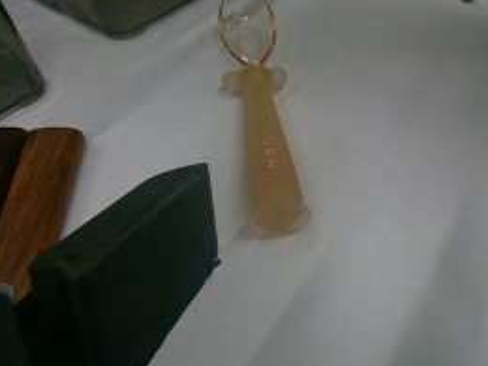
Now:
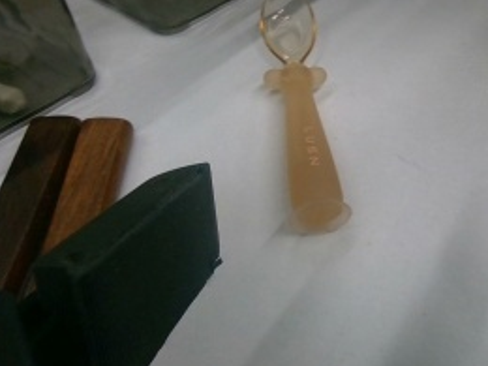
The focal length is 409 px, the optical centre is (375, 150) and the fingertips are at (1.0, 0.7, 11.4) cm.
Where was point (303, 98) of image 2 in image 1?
[262, 99]
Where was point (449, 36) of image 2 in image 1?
[414, 34]
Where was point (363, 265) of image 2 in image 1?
[325, 266]
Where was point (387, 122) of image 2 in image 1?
[349, 121]
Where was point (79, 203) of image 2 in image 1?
[24, 218]
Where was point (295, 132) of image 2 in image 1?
[254, 134]
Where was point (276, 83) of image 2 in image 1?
[235, 85]
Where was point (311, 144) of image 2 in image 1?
[269, 146]
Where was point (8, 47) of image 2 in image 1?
out of view
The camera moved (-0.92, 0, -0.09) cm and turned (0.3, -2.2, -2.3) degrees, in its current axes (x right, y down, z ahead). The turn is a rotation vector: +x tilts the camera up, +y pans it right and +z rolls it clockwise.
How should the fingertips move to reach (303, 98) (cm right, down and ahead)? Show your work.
In image 1: (262, 99)
Lens distortion: small
Without the rotation = (262, 99) rotated by (-0.3, 2.2, 2.3) degrees = (281, 98)
Disparity in x = 281 − 303 = -22 px
Pixels from centre = 281 − 375 = -94 px
Depth = (focal length × move right − pixels from centre × move ahead) ÷ disparity = (409 × (-0.92) − (-94) × (-0.09)) ÷ (-22) = (-376.28 − 8.46) ÷ (-22) = -384.74 ÷ (-22) = 17.5 cm
Right of the camera = (x − centre x) × depth ÷ focal length = (303 − 375) × 17.5 ÷ 409 = -3.1 cm
Down from the camera = (y − centre y) × depth ÷ focal length = (98 − 150) × 17.5 ÷ 409 = -2.2 cm
From the fingertips = (right, down, depth) − fingertips = (-3.1, -2.2, 17.5) − (1.0, 0.7, 11.4) = (-4.1, -2.9, 6.1) cm
Would closing now pinch that exact spot? no
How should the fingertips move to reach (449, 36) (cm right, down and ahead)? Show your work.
In image 1: (414, 34)
Lens distortion: small
Without the rotation = (414, 34) rotated by (-0.3, 2.2, 2.3) degrees = (434, 38)
Disparity in x = 434 − 449 = -15 px
Pixels from centre = 434 − 375 = 59 px
Depth = (focal length × move right − pixels from centre × move ahead) ÷ disparity = (409 × (-0.92) − 59 × (-0.09)) ÷ (-15) = (-376.28 − (-5.31)) ÷ (-15) = -370.97 ÷ (-15) = 24.7 cm
Right of the camera = (x − centre x) × depth ÷ focal length = (449 − 375) × 24.7 ÷ 409 = 4.5 cm
Down from the camera = (y − centre y) × depth ÷ focal length = (36 − 150) × 24.7 ÷ 409 = -6.9 cm
From the fingertips = (right, down, depth) − fingertips = (4.5, -6.9, 24.7) − (1.0, 0.7, 11.4) = (3.5, -7.6, 13.3) cm
Would closing now pinch that exact spot? no
